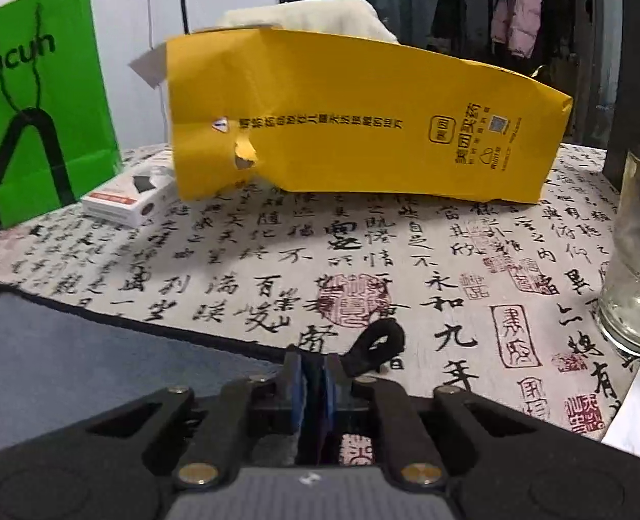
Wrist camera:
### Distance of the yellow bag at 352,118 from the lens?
235 mm

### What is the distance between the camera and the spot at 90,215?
349 mm

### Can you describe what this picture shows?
A black gripper points at a table covered with a calligraphy-print cloth, holding a yellow package, a small white box, a green bag and a clear glass object.

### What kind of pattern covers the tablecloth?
Chinese calligraphy with red seal stamps

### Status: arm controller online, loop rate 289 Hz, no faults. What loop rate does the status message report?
The reported loop rate is 289 Hz.

